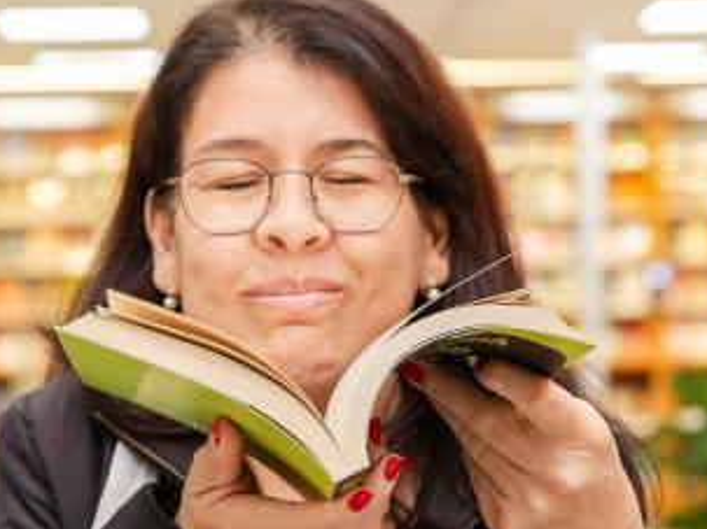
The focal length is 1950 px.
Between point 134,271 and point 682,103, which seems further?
point 682,103

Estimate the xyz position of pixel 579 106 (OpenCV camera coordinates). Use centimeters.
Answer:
(96, -67, 841)

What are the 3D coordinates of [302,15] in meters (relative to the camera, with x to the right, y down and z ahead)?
(-0.04, -0.17, 1.36)

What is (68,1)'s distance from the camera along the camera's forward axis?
8.78 m

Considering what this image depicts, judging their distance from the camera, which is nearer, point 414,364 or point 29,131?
point 414,364

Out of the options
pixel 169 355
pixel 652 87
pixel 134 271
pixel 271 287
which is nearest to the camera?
pixel 169 355

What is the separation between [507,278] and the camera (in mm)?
1471

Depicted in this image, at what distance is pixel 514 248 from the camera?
1.48 metres

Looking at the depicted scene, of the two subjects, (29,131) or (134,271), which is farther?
(29,131)

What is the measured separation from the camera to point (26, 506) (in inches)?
52.0

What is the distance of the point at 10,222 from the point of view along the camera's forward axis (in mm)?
12557

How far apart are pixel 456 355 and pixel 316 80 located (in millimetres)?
259

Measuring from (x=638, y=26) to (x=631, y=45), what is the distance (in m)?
0.98

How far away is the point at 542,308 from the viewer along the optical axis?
3.76 feet

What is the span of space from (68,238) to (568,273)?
3.23 metres

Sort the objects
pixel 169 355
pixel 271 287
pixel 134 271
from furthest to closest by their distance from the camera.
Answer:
pixel 134 271
pixel 271 287
pixel 169 355

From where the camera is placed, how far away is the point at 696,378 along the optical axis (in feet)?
19.8

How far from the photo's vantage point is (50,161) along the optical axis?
12.6m

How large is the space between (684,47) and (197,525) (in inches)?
405

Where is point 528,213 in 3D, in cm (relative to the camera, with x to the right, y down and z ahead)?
(109, -32, 1235)

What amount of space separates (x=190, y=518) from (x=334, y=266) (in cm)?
21

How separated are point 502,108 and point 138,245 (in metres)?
11.1

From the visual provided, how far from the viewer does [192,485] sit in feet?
3.81
